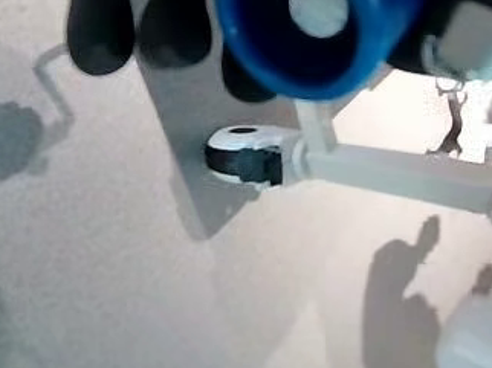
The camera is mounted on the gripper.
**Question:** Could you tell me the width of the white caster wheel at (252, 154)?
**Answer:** About 79 millimetres

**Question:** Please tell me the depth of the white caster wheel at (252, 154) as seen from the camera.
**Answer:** About 588 millimetres

